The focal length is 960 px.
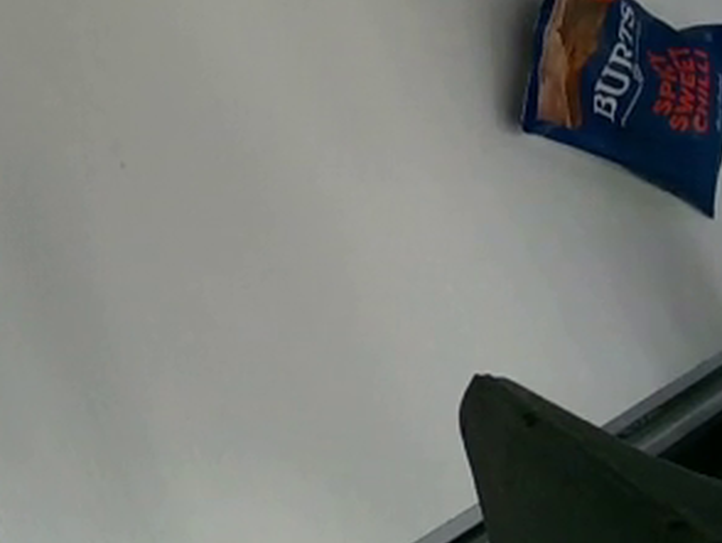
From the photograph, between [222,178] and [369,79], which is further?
[369,79]

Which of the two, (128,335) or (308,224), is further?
(308,224)

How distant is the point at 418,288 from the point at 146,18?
19.7 cm

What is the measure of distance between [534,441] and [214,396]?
12.26 inches

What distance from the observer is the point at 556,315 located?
0.576 m

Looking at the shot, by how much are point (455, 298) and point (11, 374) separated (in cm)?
25.0

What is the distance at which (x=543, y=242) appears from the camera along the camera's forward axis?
58.6 centimetres

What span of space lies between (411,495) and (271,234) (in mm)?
144

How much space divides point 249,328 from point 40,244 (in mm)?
106

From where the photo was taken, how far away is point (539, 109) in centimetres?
59.3

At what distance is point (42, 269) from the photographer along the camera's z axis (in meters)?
0.387

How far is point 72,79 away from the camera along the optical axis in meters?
0.419

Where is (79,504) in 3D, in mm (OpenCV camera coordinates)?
(-113, 94, 372)

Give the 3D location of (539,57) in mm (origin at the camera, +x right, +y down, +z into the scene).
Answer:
(105, -129, 601)

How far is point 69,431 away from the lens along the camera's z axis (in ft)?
1.237

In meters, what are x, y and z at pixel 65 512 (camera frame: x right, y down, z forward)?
(-0.117, 0.096, 0.367)

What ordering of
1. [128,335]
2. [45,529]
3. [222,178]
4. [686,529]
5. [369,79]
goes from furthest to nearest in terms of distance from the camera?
1. [369,79]
2. [222,178]
3. [128,335]
4. [45,529]
5. [686,529]

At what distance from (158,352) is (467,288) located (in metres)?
0.194

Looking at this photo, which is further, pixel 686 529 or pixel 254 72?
pixel 254 72

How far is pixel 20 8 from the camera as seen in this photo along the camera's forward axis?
1.350 ft

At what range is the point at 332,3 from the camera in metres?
0.531

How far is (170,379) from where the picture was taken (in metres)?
0.411

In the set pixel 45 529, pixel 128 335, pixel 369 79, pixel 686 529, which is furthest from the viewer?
pixel 369 79
